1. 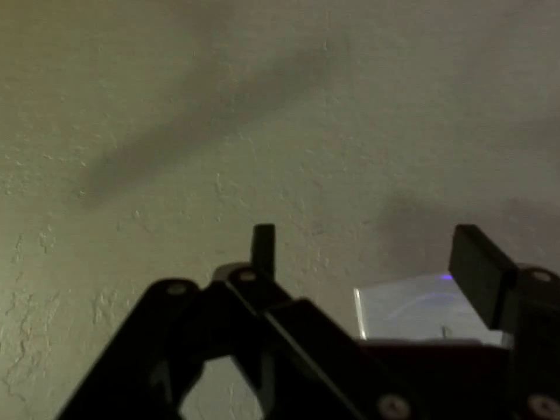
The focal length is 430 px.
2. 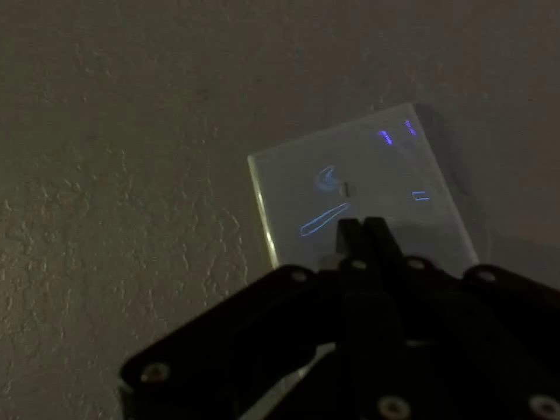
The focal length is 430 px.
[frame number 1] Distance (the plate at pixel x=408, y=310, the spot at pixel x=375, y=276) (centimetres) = 2.6
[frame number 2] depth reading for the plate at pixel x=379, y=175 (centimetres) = 18.8
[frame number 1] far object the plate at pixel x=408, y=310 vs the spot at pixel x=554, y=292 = plate at pixel x=408, y=310
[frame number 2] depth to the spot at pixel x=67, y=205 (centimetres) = 22.4
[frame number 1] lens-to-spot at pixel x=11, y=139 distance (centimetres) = 44.2
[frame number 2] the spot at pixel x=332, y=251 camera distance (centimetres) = 18.3
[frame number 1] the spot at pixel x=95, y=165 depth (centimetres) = 37.4
